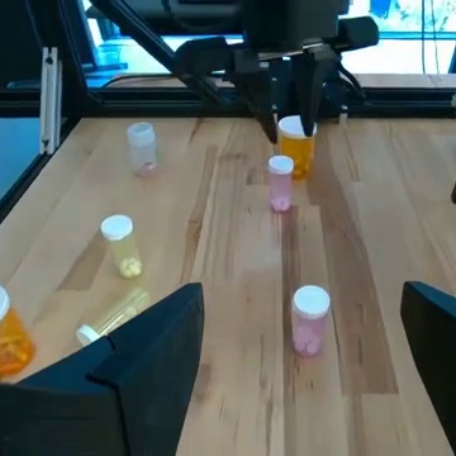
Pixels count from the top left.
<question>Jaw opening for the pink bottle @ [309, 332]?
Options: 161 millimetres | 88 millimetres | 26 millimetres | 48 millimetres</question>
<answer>26 millimetres</answer>
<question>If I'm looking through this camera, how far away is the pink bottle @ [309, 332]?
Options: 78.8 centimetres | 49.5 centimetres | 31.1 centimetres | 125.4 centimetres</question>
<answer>31.1 centimetres</answer>
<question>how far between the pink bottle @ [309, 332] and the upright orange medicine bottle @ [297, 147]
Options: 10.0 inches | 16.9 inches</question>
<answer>10.0 inches</answer>
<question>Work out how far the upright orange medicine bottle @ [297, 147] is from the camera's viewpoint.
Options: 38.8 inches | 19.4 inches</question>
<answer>19.4 inches</answer>
